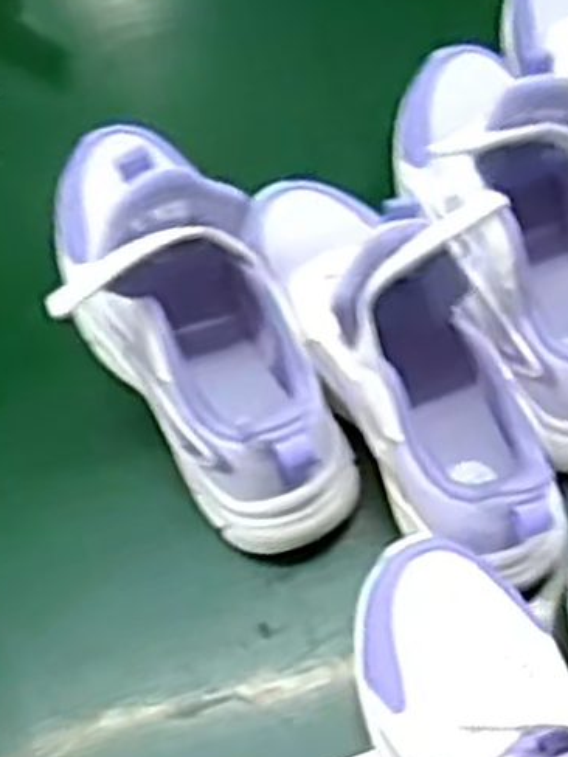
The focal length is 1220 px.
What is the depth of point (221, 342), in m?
0.565
